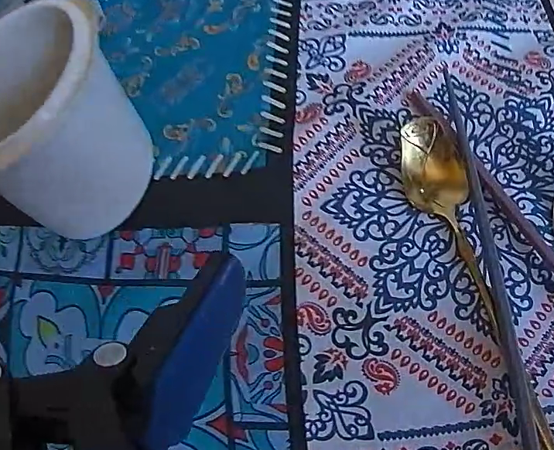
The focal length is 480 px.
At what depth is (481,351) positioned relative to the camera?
0.196 meters

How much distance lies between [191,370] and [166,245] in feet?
0.517

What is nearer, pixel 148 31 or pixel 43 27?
pixel 43 27

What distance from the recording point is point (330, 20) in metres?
0.278

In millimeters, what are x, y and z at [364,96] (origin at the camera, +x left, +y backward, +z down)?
(-47, -248, -70)

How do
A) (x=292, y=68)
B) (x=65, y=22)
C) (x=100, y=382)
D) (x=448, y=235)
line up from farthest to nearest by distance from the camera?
(x=292, y=68)
(x=448, y=235)
(x=65, y=22)
(x=100, y=382)

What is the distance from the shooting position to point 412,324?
207 millimetres

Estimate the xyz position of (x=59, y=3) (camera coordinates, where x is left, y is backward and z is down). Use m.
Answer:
(0.109, -0.191, -0.094)

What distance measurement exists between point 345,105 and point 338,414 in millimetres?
157

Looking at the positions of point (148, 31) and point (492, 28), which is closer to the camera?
point (492, 28)

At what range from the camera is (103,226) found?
24.3 centimetres

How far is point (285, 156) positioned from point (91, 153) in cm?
10.1

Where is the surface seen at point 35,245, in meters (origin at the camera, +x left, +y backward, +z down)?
(0.144, -0.256, 0.018)

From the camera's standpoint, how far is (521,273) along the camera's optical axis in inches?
8.04

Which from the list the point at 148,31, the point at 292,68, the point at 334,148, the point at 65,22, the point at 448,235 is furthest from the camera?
the point at 148,31

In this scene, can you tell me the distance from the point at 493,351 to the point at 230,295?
0.142 m

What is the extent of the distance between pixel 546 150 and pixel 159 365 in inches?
8.88

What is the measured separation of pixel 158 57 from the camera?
289mm

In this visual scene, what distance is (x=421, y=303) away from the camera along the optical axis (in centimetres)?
20.9

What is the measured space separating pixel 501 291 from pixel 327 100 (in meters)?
0.137

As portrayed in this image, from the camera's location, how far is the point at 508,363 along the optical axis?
0.188 m

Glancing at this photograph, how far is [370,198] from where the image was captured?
0.760 feet

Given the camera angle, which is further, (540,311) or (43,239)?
(43,239)
